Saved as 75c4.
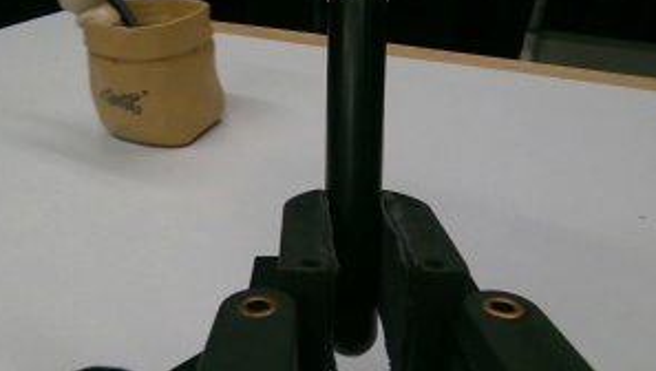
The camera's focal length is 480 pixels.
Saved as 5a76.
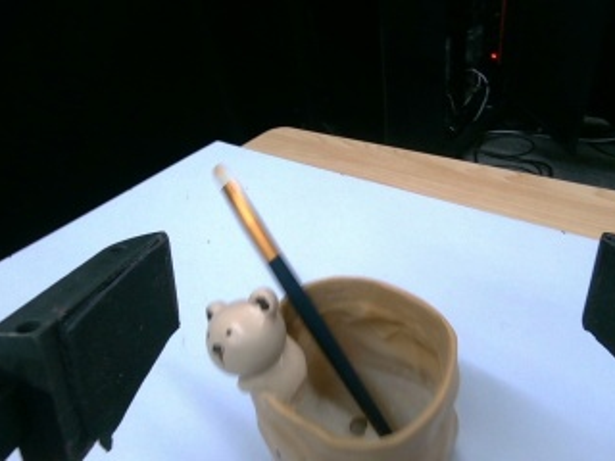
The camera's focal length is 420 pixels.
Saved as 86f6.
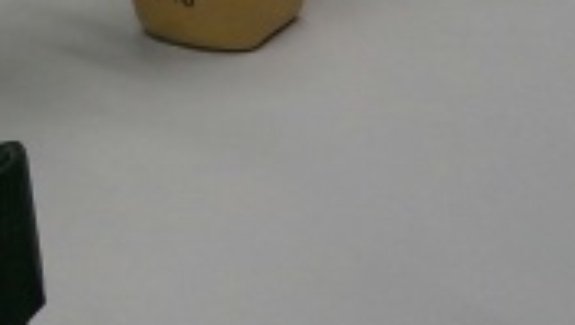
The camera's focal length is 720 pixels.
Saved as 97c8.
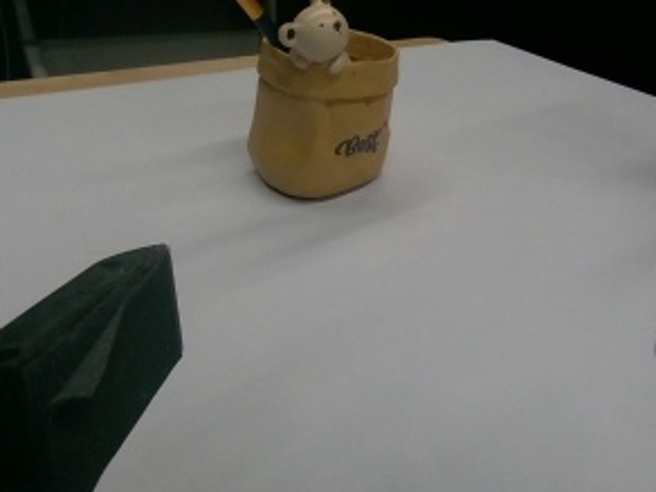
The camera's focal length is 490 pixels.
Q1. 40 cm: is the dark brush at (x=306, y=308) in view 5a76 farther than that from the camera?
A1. No.

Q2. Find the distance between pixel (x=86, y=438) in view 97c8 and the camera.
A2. The camera is 6.6 cm from pixel (x=86, y=438) in view 97c8.

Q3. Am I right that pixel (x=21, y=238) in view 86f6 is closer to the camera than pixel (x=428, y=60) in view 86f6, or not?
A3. Yes.

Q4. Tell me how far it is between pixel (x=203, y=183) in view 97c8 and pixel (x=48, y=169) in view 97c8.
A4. ~8.9 cm

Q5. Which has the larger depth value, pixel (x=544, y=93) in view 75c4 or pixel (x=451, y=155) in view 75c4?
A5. Pixel (x=544, y=93) in view 75c4 is further away.

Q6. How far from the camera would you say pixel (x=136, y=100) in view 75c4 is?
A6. It's 28.7 cm away.

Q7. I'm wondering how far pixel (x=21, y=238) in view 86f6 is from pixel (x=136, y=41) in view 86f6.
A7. Roughly 28.2 cm in a straight line.

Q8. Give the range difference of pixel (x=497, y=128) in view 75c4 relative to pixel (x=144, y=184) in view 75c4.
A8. Looks like 4.6 cm.

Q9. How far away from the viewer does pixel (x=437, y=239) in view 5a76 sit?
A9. Depth: 29.9 cm.

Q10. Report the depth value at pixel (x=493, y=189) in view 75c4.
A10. Approximately 25.6 cm.

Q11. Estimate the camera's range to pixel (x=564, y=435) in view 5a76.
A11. 17.5 cm, roughly.

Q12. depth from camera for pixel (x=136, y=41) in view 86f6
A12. I'd say 35.6 cm.

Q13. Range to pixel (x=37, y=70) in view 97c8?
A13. That's 146.8 cm.

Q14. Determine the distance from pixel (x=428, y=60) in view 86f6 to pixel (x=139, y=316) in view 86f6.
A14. 17.0 cm or so.

